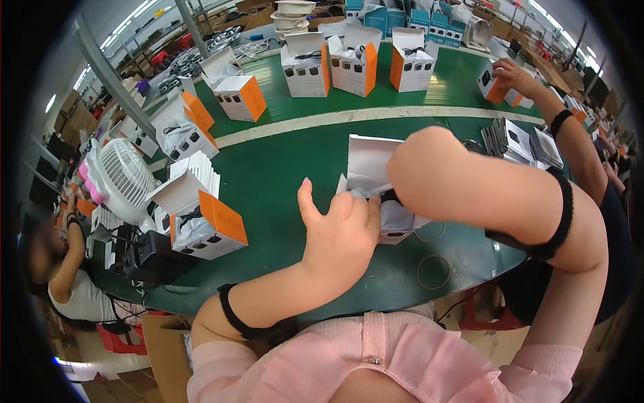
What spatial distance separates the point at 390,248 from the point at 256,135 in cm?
38.9

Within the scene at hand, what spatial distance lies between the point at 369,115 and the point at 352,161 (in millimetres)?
263

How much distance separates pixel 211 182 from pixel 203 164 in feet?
0.141

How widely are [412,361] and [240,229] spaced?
33.5 centimetres

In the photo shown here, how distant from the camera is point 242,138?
0.451 m

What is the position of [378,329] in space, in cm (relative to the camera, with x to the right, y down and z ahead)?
(6.0, 16.0, 22.3)

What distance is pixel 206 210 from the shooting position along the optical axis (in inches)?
9.47

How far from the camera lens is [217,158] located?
1.452ft

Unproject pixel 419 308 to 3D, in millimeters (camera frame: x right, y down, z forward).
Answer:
(234, 279, 463)

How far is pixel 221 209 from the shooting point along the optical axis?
0.973 feet

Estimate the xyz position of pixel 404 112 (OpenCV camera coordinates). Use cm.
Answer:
(17.9, -22.4, 44.8)

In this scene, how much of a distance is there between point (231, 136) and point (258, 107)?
0.332 ft

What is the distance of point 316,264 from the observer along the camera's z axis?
0.665ft

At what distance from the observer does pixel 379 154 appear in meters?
0.240

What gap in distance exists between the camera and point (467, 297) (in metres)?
0.777

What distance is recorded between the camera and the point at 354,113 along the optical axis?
1.479ft

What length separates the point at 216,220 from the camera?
0.264 metres
